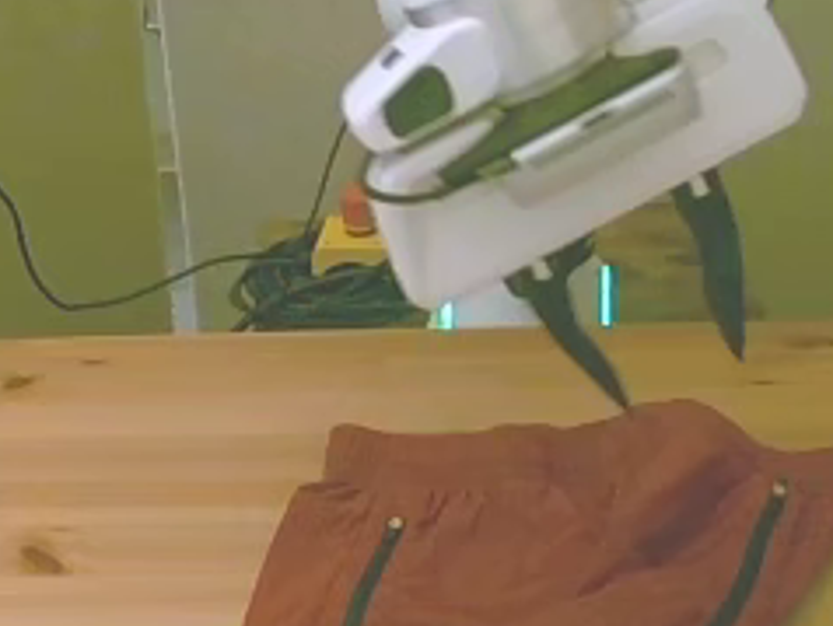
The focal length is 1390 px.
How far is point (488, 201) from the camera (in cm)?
61.6
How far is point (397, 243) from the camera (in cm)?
61.5
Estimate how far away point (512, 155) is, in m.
0.611
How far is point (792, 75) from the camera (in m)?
0.606
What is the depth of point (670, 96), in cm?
60.5
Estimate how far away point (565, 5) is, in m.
0.561
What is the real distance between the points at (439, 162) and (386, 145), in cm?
2.6
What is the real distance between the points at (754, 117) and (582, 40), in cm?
9.7
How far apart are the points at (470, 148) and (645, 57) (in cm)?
8.5
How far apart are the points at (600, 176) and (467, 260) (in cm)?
6.9
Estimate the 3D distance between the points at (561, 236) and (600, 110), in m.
0.057
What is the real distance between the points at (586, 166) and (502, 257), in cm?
5.4
